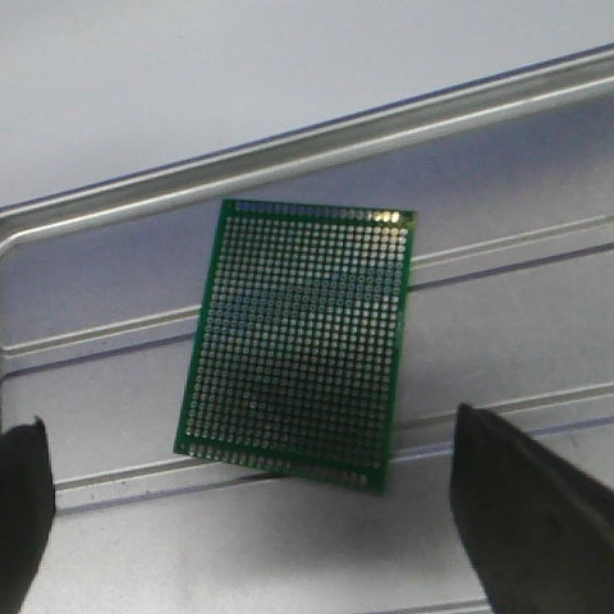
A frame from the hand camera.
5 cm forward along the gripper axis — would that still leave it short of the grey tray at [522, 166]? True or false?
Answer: True
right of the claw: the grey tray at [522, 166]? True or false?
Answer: True
